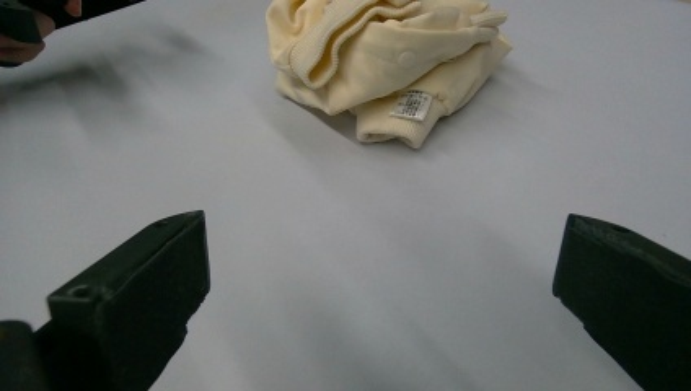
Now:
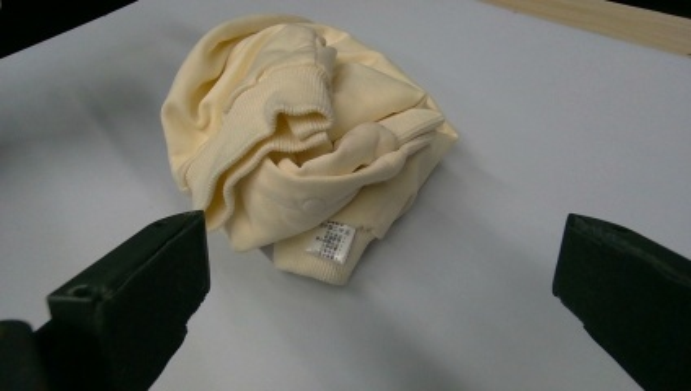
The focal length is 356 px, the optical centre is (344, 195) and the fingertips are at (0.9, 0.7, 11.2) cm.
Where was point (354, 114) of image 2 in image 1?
[438, 3]
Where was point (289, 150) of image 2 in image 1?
[390, 14]
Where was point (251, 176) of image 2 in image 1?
[357, 36]
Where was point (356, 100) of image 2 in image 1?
out of view
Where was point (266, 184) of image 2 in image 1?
[369, 40]
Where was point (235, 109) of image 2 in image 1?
out of view
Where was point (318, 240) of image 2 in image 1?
[400, 105]
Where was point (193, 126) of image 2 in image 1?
[290, 28]
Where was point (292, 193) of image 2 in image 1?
[392, 44]
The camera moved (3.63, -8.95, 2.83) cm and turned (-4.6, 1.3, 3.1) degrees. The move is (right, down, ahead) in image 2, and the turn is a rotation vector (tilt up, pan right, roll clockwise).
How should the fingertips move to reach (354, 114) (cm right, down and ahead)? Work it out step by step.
Match in image 1: (438, 3)
Lens distortion: small
Corrected for the turn = (438, 3) rotated by (4.6, -1.3, -3.1) degrees = (422, -39)
Shift in y = -39 - 114 = -153 px
Pixels from centre = -39 - 195 = -234 px
Depth = (focal length * move down - pixels from centre * move ahead) / shift = (356 * (-8.95) - (-234) * 2.83) / (-153) = (-3186.2 - (-662.22)) / (-153) = -2523.98 / (-153) = 16.5 cm
Right of the camera = (x - centre x) * depth / focal length = (354 - 344) * 16.5 / 356 = 0.5 cm
Down from the camera = (y - centre y) * depth / focal length = (114 - 195) * 16.5 / 356 = -3.8 cm
Offset = (right, down, depth) - fingertips = (0.5, -3.8, 16.5) - (0.9, 0.7, 11.2) = (-0.4, -4.5, 5.3) cm
Between the fingers? no
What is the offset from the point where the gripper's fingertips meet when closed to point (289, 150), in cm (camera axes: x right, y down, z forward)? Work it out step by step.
Match in image 1: (390, 14)
Lens distortion: small
Corrected for the turn = (390, 14) rotated by (4.6, -1.3, -3.1) degrees = (373, -25)
Shift in y = -25 - 150 = -175 px
Pixels from centre = -25 - 195 = -220 px
Depth = (focal length * move down - pixels from centre * move ahead) / shift = (356 * (-8.95) - (-220) * 2.83) / (-175) = (-3186.2 - (-622.6)) / (-175) = -2563.6 / (-175) = 14.6 cm
Right of the camera = (x - centre x) * depth / focal length = (289 - 344) * 14.6 / 356 = -2.3 cm
Down from the camera = (y - centre y) * depth / focal length = (150 - 195) * 14.6 / 356 = -1.8 cm
Offset = (right, down, depth) - fingertips = (-2.3, -1.8, 14.6) - (0.9, 0.7, 11.2) = (-3.2, -2.5, 3.4) cm
Between the fingers? no
